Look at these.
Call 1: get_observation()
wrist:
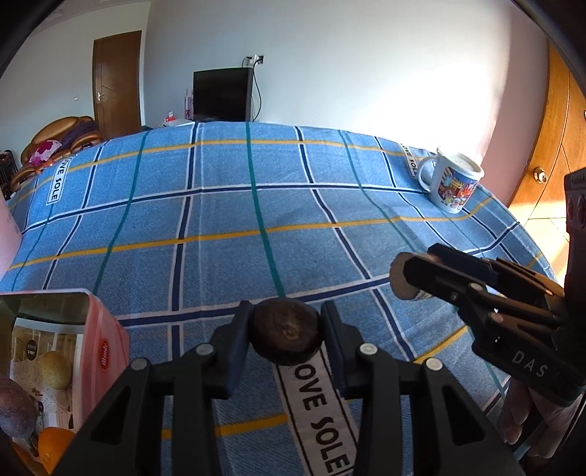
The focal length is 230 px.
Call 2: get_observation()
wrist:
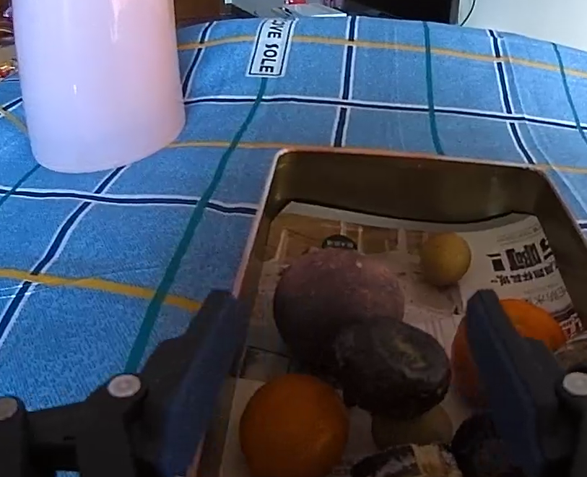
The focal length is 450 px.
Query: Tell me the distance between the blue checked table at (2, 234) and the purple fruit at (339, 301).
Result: roughly 22.2 cm
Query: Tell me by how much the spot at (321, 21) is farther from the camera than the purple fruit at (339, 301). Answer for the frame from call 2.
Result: I'd say 26.2 cm.
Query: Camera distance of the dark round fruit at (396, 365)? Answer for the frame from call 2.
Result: That's 12.5 cm.
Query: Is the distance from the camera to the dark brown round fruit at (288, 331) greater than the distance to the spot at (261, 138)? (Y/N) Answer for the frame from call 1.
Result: N
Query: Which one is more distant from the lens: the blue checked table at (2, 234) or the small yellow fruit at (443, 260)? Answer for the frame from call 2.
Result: The more distant is the blue checked table.
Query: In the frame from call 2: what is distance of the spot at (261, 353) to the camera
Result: That's 18.2 cm.
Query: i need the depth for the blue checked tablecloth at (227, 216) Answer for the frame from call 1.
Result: I'd estimate 22.2 cm.
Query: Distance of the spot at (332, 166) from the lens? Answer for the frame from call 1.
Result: The depth is 30.8 cm.
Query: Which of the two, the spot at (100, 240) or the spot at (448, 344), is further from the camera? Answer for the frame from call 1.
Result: The spot at (100, 240), I'd say.
